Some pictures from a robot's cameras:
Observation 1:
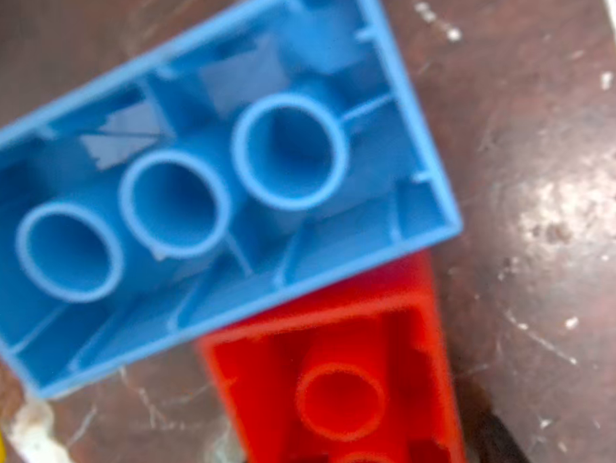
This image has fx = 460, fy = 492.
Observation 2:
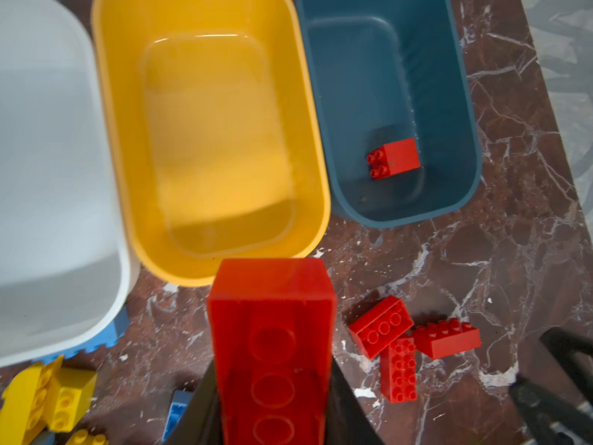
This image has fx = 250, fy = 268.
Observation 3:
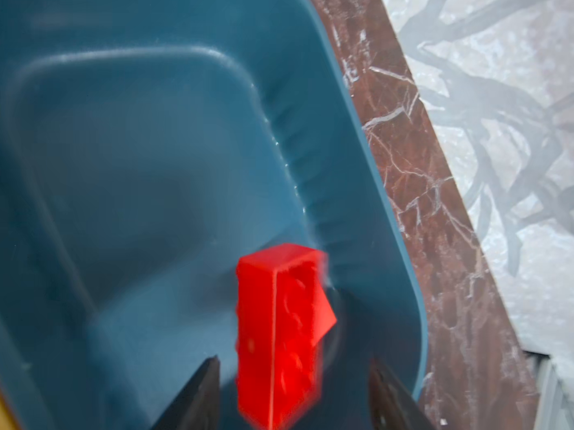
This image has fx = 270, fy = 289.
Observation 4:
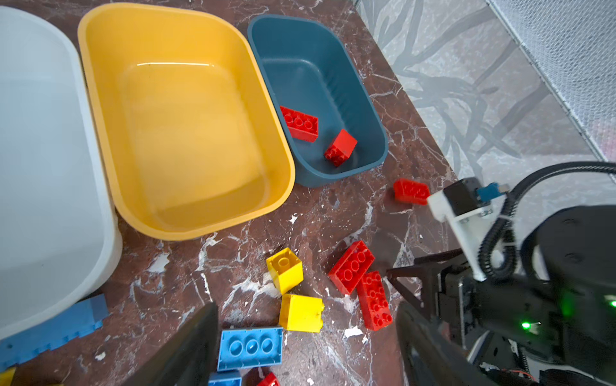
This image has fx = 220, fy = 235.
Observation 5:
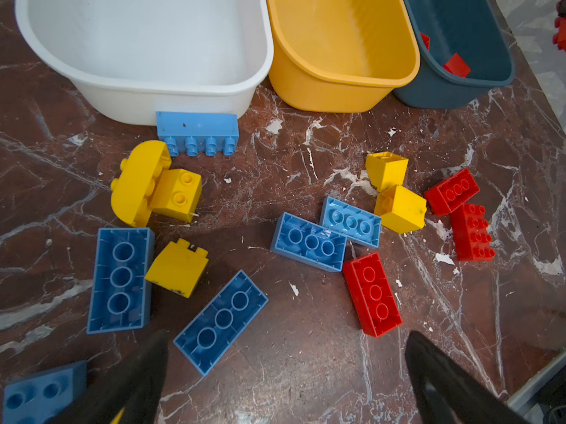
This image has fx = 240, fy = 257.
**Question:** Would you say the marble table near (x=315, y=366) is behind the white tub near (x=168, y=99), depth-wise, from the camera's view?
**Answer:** Yep.

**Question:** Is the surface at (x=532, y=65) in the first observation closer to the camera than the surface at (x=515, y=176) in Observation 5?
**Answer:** Yep.

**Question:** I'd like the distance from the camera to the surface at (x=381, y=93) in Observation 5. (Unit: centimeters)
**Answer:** 24.8

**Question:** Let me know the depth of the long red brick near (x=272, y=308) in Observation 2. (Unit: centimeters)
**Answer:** 5.6

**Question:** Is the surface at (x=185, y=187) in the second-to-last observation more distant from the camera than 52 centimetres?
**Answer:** Nope.

